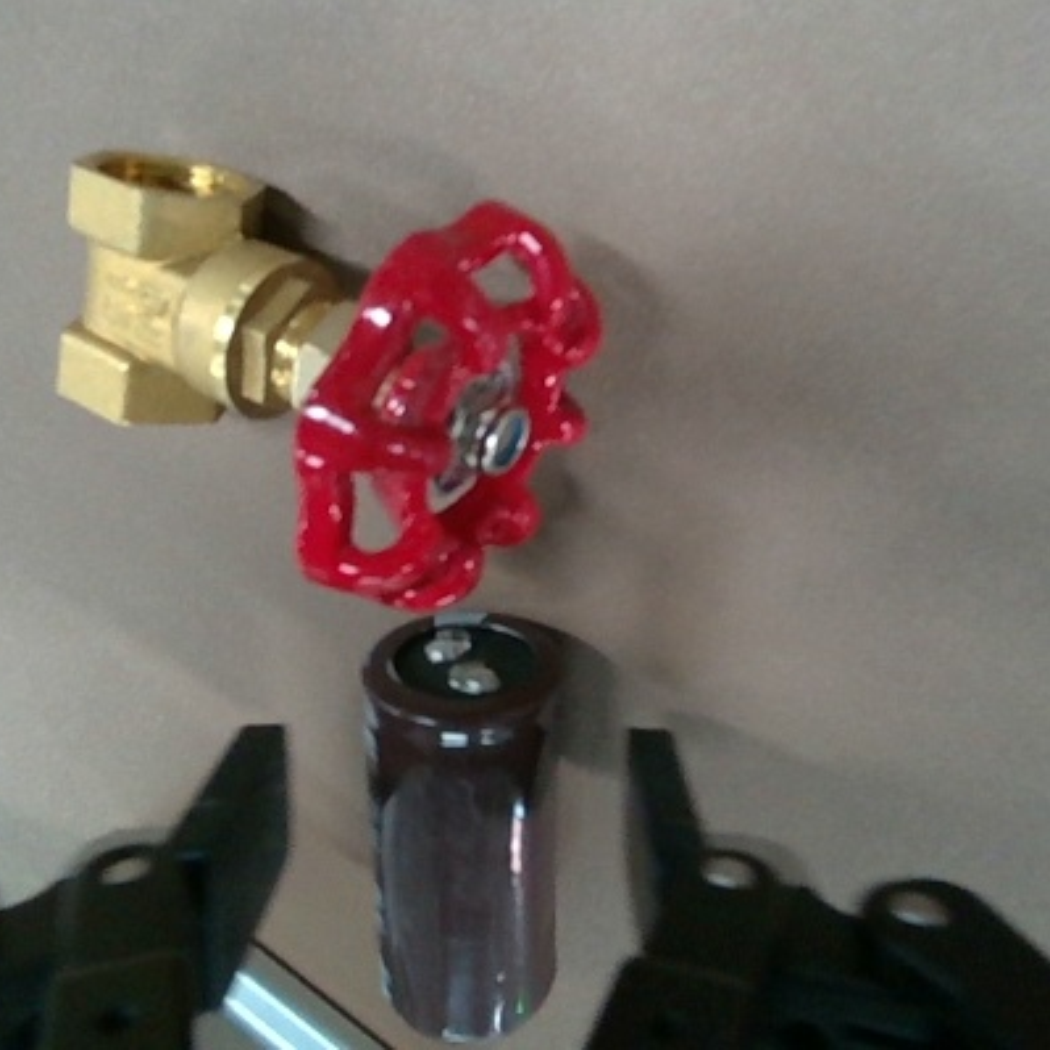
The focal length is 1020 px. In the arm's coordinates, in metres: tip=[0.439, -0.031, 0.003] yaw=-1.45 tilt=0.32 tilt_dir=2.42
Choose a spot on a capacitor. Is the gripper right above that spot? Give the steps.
Capacitor: pixel (453, 843)
Where the gripper would land: (452, 815)
Offset right in the picture ≈ 0.006 m
Offset up in the picture ≈ 0.008 m (as if seen from straight overhead; perspective puts the point's pixel below the landing spot)
Picture right, in the arm's axes = (cos(yaw), sin(yaw)) = (cos(-1.45), sin(-1.45)) = (0.121, -0.993)
Picture up, in the arm's axes = (-sin(yaw), cos(yaw)) = (0.993, 0.121)
Move = offset right · picture right + offset up · picture up = 0.006 · (0.121, -0.993) + 0.008 · (0.993, 0.121) = (0.009, -0.005) m
Goal = tip + move = (0.439, -0.031) + (0.009, -0.005) = (0.448, -0.036) m
Distance to move = √(0.009² + (-0.005)²) = 0.010 m
Lined up (within 0.02 m)? 0.010 < 0.02, so yes
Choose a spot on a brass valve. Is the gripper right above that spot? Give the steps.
Brass valve: pixel (335, 380)
Where the gripper would land: (452, 815)
Offset right in the picture ≈ 0.002 m
Offset up in the picture ≈ 0.081 m
Picture right, in the arm's axes = (cos(yaw), sin(yaw)) = (cos(-1.45), sin(-1.45)) = (0.121, -0.993)
Picture up, in the arm's axes = (-sin(yaw), cos(yaw)) = (0.993, 0.121)
Move = offset right · picture right + offset up · picture up = 0.002 · (0.121, -0.993) + 0.081 · (0.993, 0.121) = (0.081, 0.008) m
Goal = tip + move = (0.439, -0.031) + (0.081, 0.008) = (0.520, -0.023) m
Distance to move = √(0.081² + 0.008²) = 0.081 m
Lined up (within 0.02 m)? 0.081 ≥ 0.02, so no
